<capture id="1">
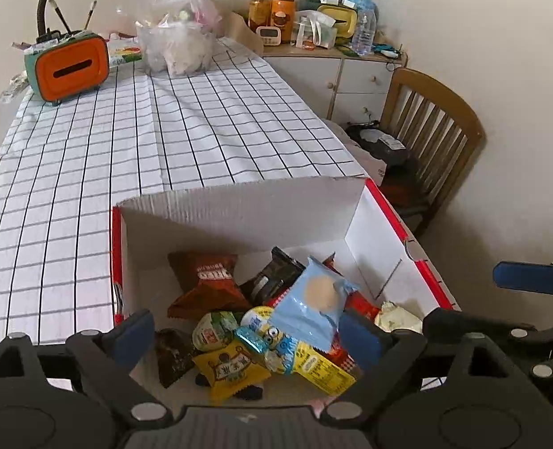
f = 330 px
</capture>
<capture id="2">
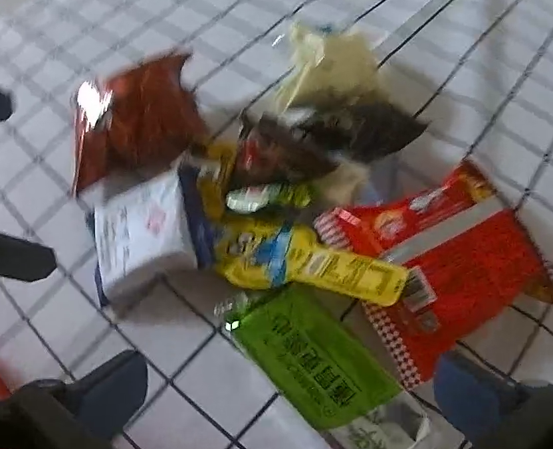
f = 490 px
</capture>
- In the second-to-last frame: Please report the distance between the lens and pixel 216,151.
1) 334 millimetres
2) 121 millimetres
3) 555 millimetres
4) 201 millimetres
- 3
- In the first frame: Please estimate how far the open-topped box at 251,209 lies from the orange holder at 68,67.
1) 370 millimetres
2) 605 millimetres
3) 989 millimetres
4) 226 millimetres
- 2
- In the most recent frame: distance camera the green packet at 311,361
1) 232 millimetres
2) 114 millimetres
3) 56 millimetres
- 1
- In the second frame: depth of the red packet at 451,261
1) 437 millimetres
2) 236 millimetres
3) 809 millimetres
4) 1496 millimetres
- 2
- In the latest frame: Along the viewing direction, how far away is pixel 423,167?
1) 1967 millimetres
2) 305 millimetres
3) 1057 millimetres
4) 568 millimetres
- 2
